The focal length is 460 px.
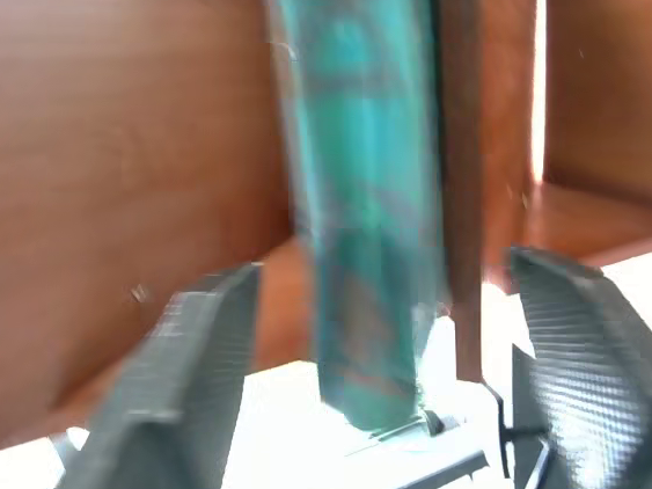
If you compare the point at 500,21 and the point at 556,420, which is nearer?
the point at 556,420

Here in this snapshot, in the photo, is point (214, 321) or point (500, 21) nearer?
point (214, 321)

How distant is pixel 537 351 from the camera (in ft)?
0.294

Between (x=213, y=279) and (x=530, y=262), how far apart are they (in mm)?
65

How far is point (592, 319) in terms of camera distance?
73 millimetres

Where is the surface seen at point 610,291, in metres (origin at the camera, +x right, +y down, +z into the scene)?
(0.050, 0.008, 0.077)

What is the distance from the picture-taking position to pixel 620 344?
0.067 m

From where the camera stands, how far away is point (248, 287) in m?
0.096

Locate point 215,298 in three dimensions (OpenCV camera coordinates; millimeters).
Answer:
(-19, 9, 81)

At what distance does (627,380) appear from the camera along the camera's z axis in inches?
2.57

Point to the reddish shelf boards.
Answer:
(124, 176)

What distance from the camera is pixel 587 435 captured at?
0.245 ft

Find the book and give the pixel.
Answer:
[363,201]

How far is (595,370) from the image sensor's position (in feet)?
0.237

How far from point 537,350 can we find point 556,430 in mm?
15

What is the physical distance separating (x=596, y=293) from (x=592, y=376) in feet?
0.045

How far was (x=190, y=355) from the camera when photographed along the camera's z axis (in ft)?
0.226
